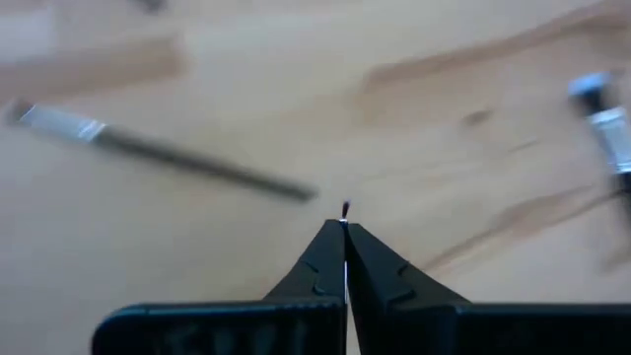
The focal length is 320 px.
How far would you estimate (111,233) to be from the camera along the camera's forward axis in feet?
0.466

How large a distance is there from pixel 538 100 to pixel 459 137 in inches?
2.89

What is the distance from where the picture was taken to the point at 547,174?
20.8cm

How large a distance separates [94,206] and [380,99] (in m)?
0.156

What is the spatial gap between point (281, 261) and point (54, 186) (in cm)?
10.7

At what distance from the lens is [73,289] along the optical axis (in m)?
0.135

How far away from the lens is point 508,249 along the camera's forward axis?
0.627ft

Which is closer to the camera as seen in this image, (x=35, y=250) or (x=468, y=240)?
(x=35, y=250)

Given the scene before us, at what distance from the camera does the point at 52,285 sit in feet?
0.439

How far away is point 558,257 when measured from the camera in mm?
199

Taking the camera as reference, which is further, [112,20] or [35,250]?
[112,20]

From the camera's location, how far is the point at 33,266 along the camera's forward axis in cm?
13.3

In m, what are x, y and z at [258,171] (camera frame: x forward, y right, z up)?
(0.163, -0.030, 0.005)

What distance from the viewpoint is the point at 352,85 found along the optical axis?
184mm

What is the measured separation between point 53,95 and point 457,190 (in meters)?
0.214

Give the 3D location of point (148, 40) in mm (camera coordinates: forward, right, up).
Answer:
(160, -86, 70)

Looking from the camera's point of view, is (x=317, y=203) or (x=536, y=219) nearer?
(x=317, y=203)
